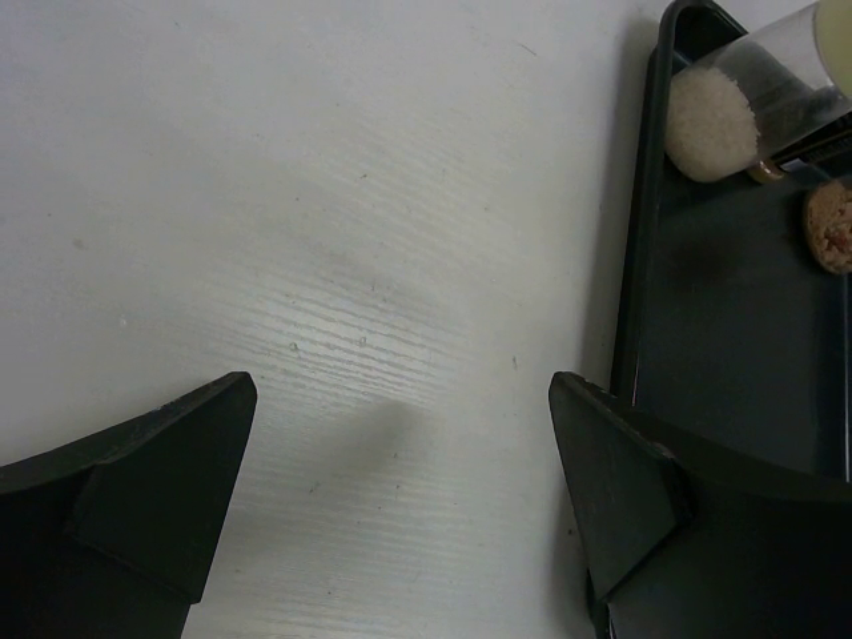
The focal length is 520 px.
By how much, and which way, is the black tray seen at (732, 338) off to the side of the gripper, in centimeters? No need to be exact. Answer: For the black tray seen at (732, 338): 18 centimeters right.
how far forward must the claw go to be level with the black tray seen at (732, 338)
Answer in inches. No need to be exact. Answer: 4 inches ahead.
